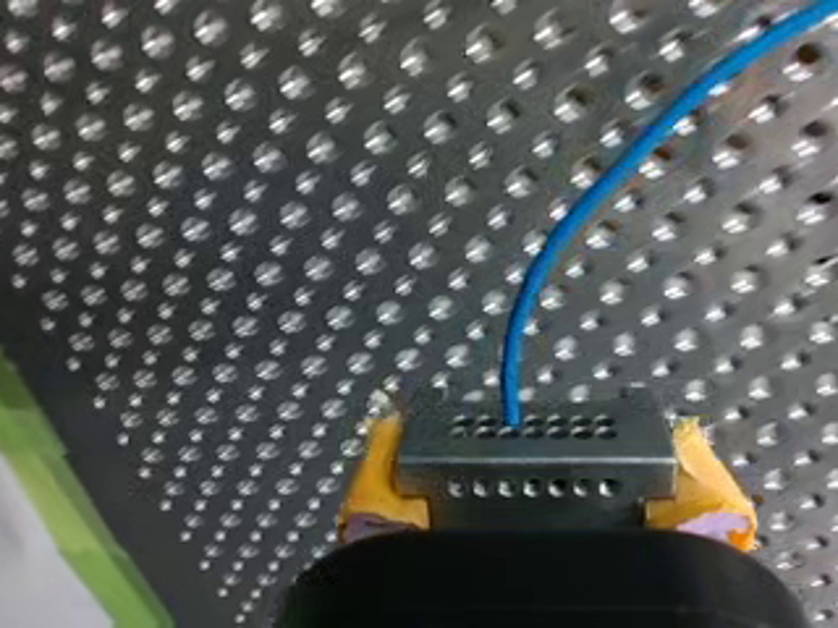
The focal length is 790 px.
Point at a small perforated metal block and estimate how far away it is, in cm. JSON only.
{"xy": [564, 472], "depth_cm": 11.3}
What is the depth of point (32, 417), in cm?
35.6
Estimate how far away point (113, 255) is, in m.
0.289
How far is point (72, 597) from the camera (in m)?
0.441
